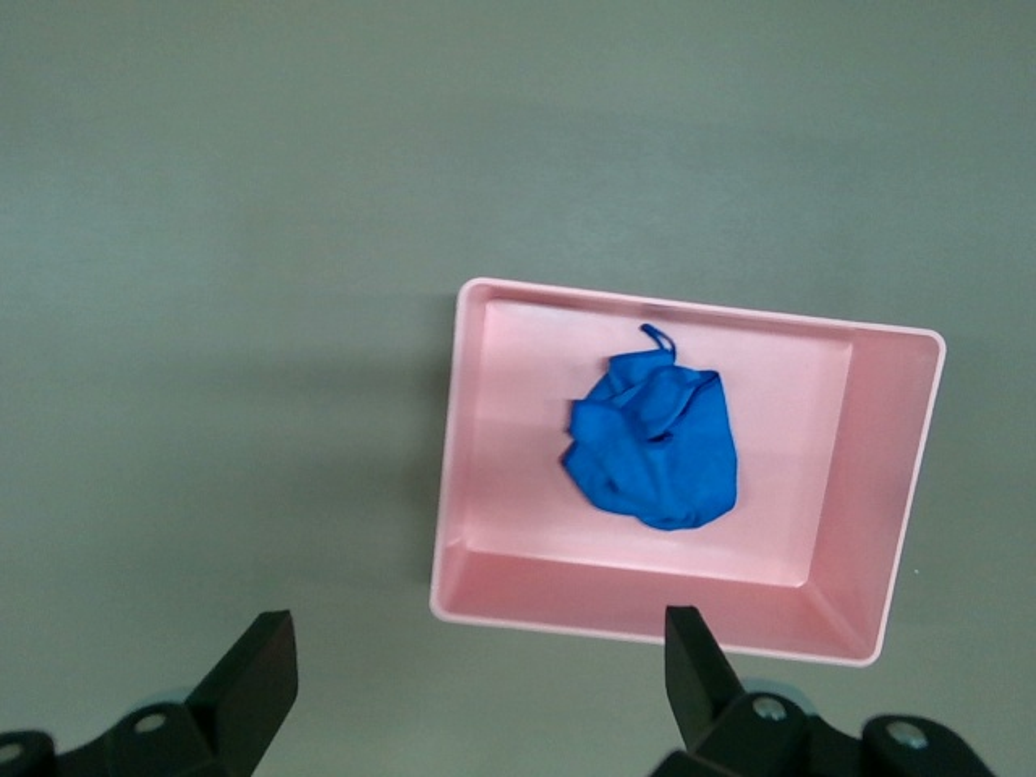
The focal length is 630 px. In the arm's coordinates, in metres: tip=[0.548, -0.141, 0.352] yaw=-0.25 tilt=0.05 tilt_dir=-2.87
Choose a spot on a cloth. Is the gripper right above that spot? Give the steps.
Cloth: at (653, 457)
Where the gripper would land: (521, 403)
Offset right in the picture ≈ 0.100 m
Offset up in the picture ≈ -0.033 m
Picture right, in the arm's axes = (cos(yaw), sin(yaw)) = (cos(-0.25), sin(-0.25)) = (0.969, -0.247)
Picture up, in the arm's axes = (-sin(yaw), cos(yaw)) = (0.247, 0.969)
Move = offset right × picture right + offset up × picture up = 0.100 × (0.969, -0.247) + (-0.033) × (0.247, 0.969) = (0.089, -0.057) m
New position = tip + move = (0.548, -0.141) + (0.089, -0.057) = (0.637, -0.198) m
Distance to move = √(0.089² + (-0.057)²) = 0.106 m
Lined up (within 0.02 m)? 0.106 ≥ 0.02, so no
